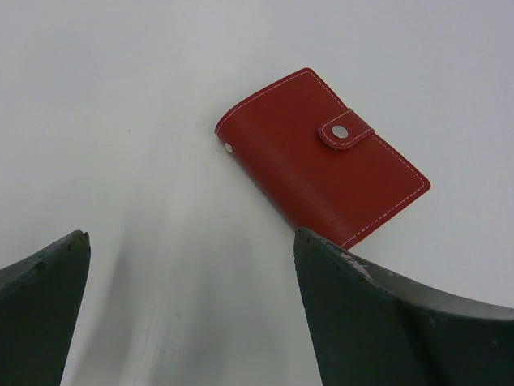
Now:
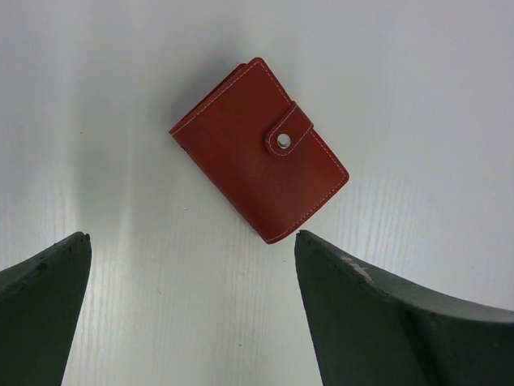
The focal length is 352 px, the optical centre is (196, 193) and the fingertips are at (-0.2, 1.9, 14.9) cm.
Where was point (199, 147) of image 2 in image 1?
[244, 136]
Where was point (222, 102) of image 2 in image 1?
[270, 97]
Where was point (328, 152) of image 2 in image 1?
[397, 155]
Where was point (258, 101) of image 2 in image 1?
[308, 100]
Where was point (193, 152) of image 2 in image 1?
[236, 143]
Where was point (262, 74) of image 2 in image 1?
[312, 81]
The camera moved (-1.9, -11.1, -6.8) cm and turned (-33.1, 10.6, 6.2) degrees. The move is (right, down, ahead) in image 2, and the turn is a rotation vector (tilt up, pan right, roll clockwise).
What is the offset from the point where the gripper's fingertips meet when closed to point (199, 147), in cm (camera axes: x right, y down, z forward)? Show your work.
Same point in image 1: (244, 136)
Lens distortion: small
With the camera's turn undone = (244, 136) rotated by (33.1, -10.6, -6.2) degrees = (159, -129)
Shift in y = -129 - 147 = -276 px
Pixels from centre = -129 - 193 = -322 px
Depth = (focal length * move down - pixels from centre * move ahead) / shift = (352 * (-11.1) - (-322) * (-6.8)) / (-276) = (-3907.2 - 2189.6) / (-276) = -6096.8 / (-276) = 22.1 cm
Right of the camera = (x - centre x) * depth / focal length = (199 - 196) * 22.1 / 352 = 0.2 cm
Down from the camera = (y - centre y) * depth / focal length = (147 - 193) * 22.1 / 352 = -2.9 cm
From the fingertips = (right, down, depth) - fingertips = (0.2, -2.9, 22.1) - (-0.2, 1.9, 14.9) = (0.4, -4.8, 7.2) cm
Would the fingertips close on that exact spot? no
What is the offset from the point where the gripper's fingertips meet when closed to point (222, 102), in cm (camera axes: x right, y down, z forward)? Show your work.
Same point in image 1: (270, 97)
Lens distortion: small
With the camera's turn undone = (270, 97) rotated by (33.1, -10.6, -6.2) degrees = (190, -204)
Shift in y = -204 - 102 = -306 px
Pixels from centre = -204 - 193 = -397 px
Depth = (focal length * move down - pixels from centre * move ahead) / shift = (352 * (-11.1) - (-397) * (-6.8)) / (-306) = (-3907.2 - 2699.6) / (-306) = -6606.8 / (-306) = 21.6 cm
Right of the camera = (x - centre x) * depth / focal length = (222 - 196) * 21.6 / 352 = 1.6 cm
Down from the camera = (y - centre y) * depth / focal length = (102 - 193) * 21.6 / 352 = -5.6 cm
From the fingertips = (right, down, depth) - fingertips = (1.6, -5.6, 21.6) - (-0.2, 1.9, 14.9) = (1.8, -7.5, 6.7) cm
Would the fingertips close on that exact spot? no
